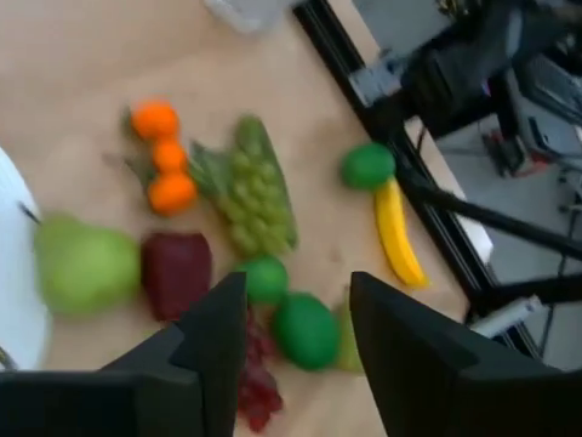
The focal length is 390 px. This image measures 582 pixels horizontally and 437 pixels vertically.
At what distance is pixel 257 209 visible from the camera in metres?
0.399

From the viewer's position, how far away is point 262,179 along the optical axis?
0.405 m

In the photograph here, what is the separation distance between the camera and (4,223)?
0.289 m

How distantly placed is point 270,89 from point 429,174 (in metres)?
0.326

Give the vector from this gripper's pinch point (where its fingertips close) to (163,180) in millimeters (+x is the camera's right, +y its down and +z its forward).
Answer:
(-118, -55, 238)

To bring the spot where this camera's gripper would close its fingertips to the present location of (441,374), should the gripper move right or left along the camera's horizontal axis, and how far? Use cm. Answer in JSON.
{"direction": "right", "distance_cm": 2.2}

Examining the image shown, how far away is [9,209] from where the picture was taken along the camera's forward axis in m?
0.294

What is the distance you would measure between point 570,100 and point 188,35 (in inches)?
44.37

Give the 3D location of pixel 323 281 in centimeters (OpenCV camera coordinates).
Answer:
(3.9, 7.9, 50.0)

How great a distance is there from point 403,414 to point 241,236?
0.335 m

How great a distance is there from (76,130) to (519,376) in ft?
1.273

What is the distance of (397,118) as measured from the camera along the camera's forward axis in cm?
63.0

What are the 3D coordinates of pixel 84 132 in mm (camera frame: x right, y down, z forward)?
(-194, -80, 352)

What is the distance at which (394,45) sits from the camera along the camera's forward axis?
8.688 ft

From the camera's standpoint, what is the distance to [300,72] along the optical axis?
0.582 meters

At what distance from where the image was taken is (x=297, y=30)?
604mm

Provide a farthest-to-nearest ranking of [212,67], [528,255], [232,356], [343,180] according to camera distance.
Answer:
1. [528,255]
2. [343,180]
3. [212,67]
4. [232,356]

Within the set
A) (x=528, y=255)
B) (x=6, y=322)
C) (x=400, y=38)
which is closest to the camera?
(x=6, y=322)

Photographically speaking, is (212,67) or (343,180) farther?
(343,180)

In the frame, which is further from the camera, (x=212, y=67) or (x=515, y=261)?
(x=515, y=261)

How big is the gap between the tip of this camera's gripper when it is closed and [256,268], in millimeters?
282

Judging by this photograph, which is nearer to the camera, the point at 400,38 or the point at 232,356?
the point at 232,356

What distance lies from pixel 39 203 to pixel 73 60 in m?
0.149

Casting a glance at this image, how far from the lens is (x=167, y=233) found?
0.325m

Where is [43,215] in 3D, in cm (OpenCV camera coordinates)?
(-20.8, -0.3, 31.2)

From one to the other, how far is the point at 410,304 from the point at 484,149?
332.2 centimetres

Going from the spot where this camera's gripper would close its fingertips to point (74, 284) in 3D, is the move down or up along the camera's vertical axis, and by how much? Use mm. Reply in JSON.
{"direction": "down", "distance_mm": 26}
